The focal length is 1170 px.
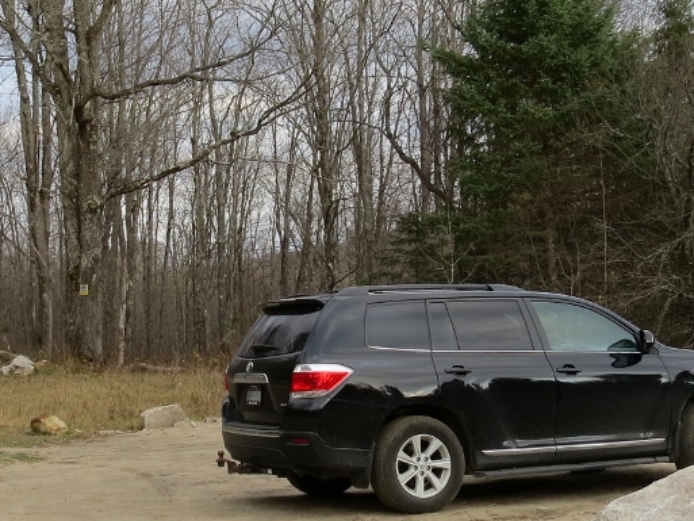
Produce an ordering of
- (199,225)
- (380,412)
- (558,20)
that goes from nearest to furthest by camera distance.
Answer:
1. (380,412)
2. (558,20)
3. (199,225)

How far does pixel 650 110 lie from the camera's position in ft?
82.0

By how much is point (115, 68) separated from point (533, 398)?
87.3 ft

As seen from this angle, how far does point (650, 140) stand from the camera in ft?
83.3

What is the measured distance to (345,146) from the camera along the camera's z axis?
36.2 meters

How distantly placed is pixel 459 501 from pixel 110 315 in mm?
33178

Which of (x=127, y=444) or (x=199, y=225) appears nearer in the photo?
(x=127, y=444)

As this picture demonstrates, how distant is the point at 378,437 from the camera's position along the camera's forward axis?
370 inches

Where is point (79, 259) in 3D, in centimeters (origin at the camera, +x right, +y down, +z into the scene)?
(-634, -4, 2706)

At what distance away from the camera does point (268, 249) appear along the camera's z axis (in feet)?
163

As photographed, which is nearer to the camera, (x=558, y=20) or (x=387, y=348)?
(x=387, y=348)

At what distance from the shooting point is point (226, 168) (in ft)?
144

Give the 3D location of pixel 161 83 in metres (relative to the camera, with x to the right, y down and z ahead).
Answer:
(-4.01, -3.83, 24.93)

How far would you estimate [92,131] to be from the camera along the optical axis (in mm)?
27058

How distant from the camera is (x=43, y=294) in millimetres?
38206

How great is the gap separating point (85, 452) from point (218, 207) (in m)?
31.1

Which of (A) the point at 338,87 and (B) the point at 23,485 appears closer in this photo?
(B) the point at 23,485

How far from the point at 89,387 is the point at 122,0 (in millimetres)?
15937

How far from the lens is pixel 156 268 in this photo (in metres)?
49.9

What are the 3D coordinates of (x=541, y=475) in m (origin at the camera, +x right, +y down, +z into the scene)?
(1.83, 2.05, 11.39)

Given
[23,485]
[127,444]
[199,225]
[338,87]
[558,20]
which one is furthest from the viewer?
[199,225]

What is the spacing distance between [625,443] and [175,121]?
98.6 ft

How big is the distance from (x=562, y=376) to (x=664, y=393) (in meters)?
1.19
